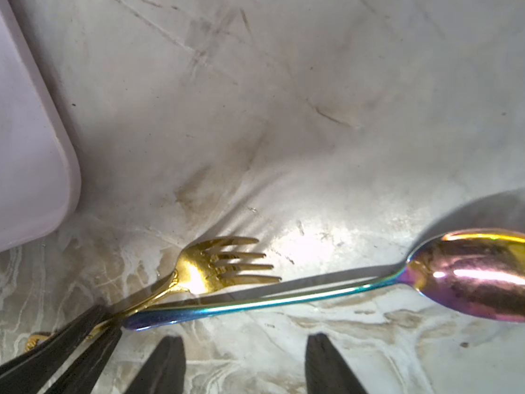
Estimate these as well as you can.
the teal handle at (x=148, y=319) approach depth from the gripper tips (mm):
64
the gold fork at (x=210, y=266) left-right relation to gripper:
left
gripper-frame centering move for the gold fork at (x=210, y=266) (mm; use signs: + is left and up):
(+20, -25)
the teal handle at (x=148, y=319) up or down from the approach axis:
down
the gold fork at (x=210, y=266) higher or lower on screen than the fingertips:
higher
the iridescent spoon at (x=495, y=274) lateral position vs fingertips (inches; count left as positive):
-3.6
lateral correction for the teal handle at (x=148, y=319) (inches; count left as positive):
+2.3
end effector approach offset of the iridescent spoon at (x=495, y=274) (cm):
2.7
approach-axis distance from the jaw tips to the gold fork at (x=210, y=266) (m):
0.063
